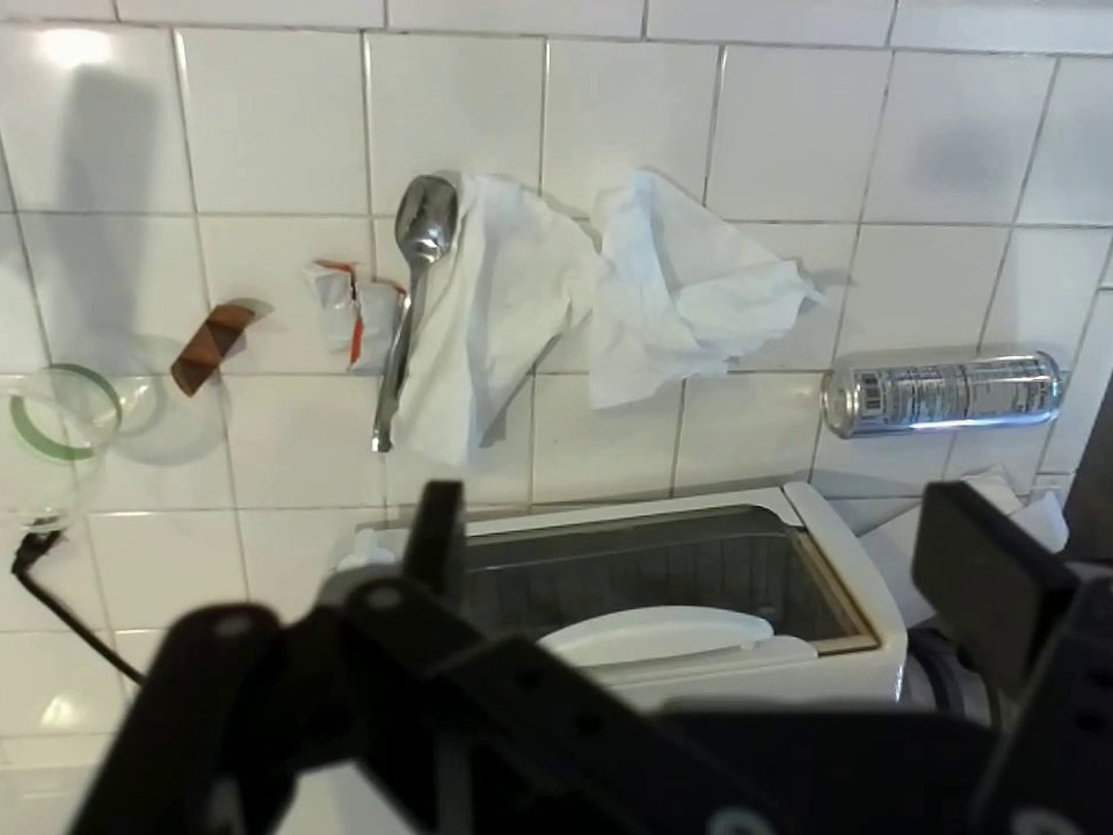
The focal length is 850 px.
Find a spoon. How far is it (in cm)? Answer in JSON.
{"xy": [428, 204], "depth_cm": 54.8}
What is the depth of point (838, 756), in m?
0.089
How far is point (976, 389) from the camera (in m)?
0.619
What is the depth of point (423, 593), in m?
0.118
